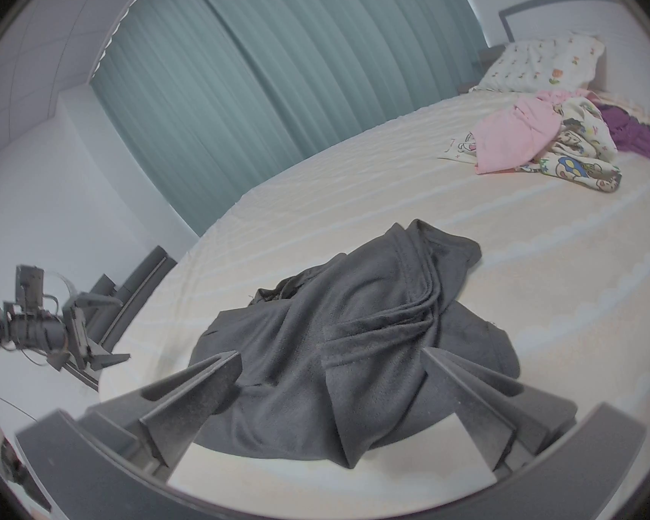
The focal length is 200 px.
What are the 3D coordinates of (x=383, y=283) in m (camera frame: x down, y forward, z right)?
(0.018, 0.146, 0.045)

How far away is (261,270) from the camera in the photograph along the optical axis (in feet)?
1.115

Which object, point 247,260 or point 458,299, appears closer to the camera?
point 458,299

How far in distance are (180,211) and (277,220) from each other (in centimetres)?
223.5

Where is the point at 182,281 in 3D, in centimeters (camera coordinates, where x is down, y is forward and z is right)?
(7.3, 56.5, -47.4)

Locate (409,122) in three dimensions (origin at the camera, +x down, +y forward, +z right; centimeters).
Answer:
(-58.6, 69.0, 36.2)

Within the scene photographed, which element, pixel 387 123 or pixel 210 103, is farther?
pixel 210 103

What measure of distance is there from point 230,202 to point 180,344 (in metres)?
1.874

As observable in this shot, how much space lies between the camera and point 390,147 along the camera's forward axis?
20.12 inches

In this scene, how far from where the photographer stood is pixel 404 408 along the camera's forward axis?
0.321 ft

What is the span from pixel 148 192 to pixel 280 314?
2.606m

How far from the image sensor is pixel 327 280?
6.25 inches

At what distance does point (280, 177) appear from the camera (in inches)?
43.12

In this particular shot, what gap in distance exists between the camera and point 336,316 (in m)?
0.147

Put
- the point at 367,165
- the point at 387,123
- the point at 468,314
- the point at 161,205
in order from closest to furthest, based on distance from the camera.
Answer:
the point at 468,314 → the point at 367,165 → the point at 387,123 → the point at 161,205

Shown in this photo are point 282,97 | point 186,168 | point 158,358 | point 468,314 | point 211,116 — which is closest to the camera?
point 468,314

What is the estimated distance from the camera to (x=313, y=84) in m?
1.076

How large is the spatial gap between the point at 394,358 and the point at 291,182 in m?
0.783

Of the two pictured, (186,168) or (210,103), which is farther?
(186,168)

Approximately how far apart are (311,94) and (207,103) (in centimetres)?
89.0

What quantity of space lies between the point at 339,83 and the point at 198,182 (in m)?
1.604

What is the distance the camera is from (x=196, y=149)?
4.844ft

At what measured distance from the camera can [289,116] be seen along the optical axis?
1.245 meters
